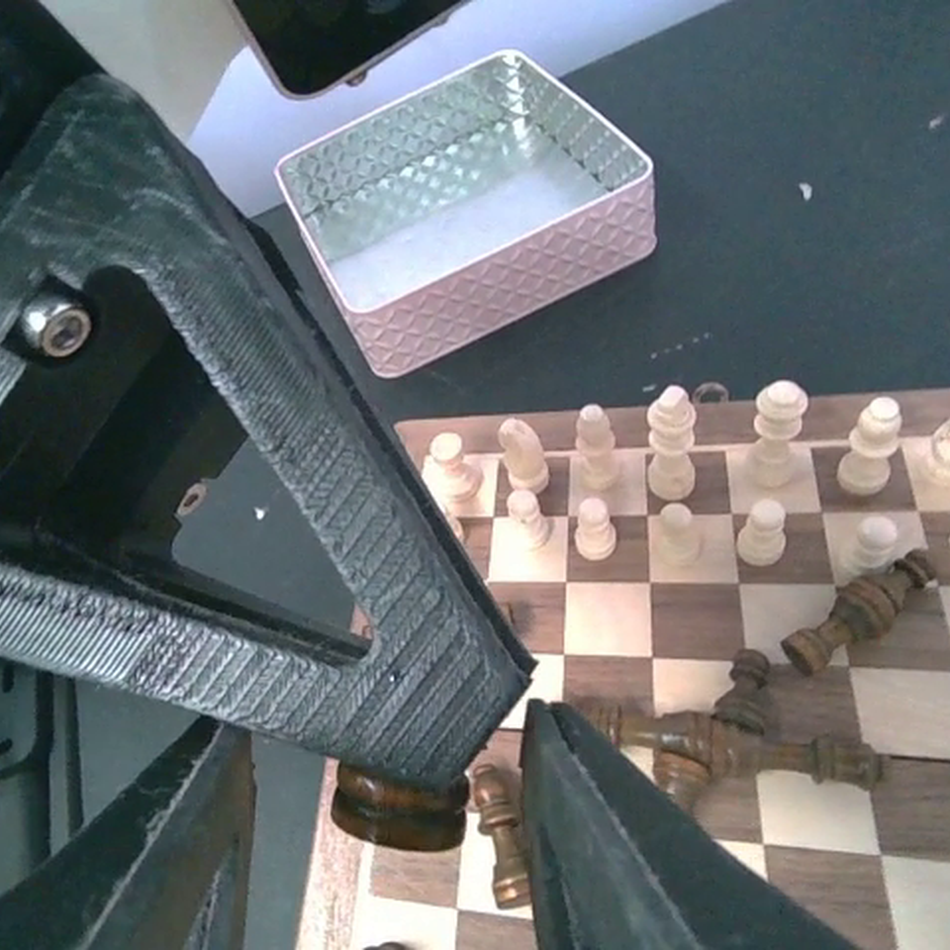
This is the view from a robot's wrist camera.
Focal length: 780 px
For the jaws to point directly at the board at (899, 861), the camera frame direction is down.
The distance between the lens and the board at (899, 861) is 22 cm.
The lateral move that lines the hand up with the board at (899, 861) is 15 cm right.
